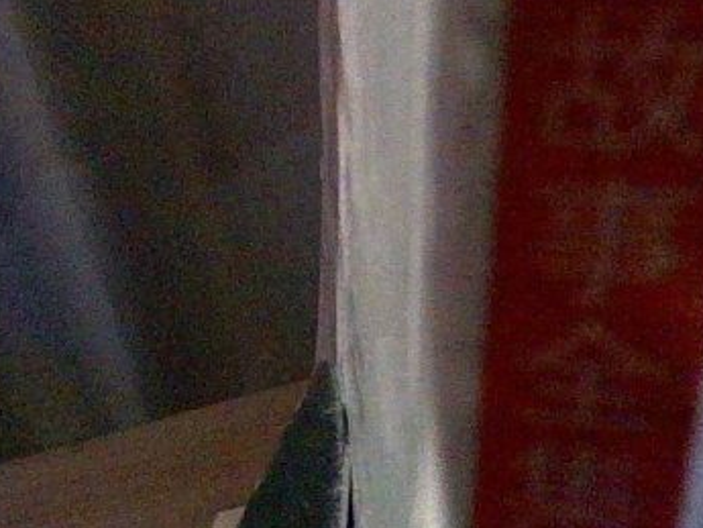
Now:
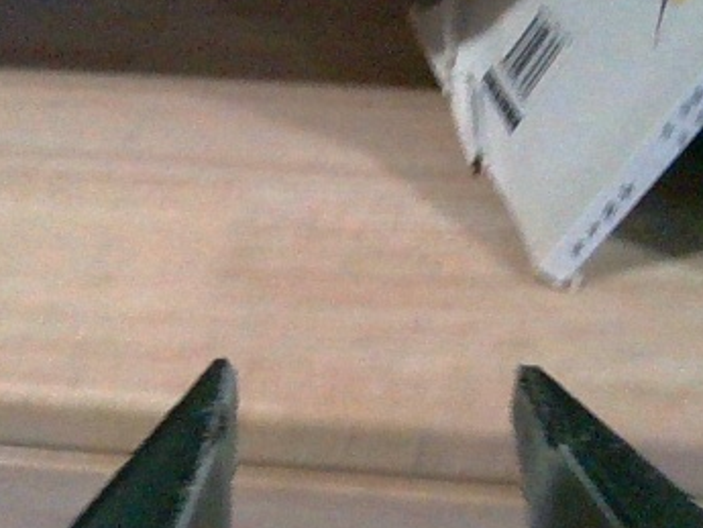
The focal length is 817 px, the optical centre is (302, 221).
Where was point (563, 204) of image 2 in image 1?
out of view
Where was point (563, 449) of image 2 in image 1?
on the gripper
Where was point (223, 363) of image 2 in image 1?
on the gripper
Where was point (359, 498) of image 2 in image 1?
out of view
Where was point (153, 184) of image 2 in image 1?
out of view
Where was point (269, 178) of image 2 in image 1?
out of view
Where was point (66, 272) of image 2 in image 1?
out of view
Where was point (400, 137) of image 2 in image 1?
out of view
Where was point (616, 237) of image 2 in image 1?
out of view
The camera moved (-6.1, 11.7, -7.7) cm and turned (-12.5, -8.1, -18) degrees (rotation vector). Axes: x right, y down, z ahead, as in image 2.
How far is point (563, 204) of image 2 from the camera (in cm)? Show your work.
In image 1: out of view, so can't triangulate
Depth by eye ~ 20.3 cm
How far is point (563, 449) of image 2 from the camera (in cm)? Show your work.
In image 1: it moves with the camera, so can't triangulate
Depth by eye ~ 8.5 cm
